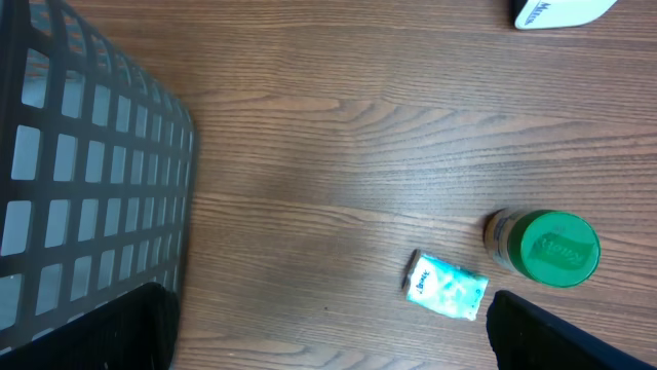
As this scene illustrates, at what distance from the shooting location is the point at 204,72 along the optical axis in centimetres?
40.1

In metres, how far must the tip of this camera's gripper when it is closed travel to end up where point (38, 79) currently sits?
0.18

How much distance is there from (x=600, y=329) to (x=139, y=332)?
45.0 cm

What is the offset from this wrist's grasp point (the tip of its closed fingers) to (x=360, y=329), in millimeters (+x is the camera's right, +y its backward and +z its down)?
(35, -281, 128)

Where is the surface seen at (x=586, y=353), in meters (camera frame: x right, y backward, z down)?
(0.047, -0.061, 0.031)

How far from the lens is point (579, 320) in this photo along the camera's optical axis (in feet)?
1.17

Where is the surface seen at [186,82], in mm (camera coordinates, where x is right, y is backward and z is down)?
(-175, -402, -125)

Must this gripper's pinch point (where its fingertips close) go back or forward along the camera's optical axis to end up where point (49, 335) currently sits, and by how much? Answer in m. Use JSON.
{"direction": "back", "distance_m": 0.032}

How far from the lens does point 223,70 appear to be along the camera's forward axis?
1.309 ft

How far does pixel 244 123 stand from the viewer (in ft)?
1.29

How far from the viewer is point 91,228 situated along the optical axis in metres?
0.21

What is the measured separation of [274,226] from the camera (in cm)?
38.7

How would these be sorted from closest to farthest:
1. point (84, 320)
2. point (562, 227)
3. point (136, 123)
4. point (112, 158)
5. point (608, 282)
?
point (84, 320)
point (112, 158)
point (136, 123)
point (562, 227)
point (608, 282)

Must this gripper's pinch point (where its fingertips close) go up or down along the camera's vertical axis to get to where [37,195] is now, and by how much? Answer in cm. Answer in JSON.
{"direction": "up", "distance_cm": 2.9}

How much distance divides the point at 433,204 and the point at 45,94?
0.34 metres

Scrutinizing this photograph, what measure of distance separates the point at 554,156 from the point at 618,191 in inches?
3.00

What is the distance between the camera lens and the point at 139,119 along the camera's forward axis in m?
0.25

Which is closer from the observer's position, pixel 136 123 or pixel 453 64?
pixel 136 123

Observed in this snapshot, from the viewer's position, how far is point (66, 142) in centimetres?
18.5

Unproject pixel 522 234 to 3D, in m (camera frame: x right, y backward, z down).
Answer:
(0.166, -0.287, 0.042)

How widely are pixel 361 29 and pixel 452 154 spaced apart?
17.9 centimetres

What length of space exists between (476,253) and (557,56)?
0.781ft

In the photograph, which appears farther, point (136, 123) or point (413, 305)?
point (413, 305)

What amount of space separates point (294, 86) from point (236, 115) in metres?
0.08

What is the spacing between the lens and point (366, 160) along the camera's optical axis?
0.38m

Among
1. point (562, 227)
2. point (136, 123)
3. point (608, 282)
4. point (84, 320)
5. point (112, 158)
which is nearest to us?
point (84, 320)

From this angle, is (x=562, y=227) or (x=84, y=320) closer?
(x=84, y=320)
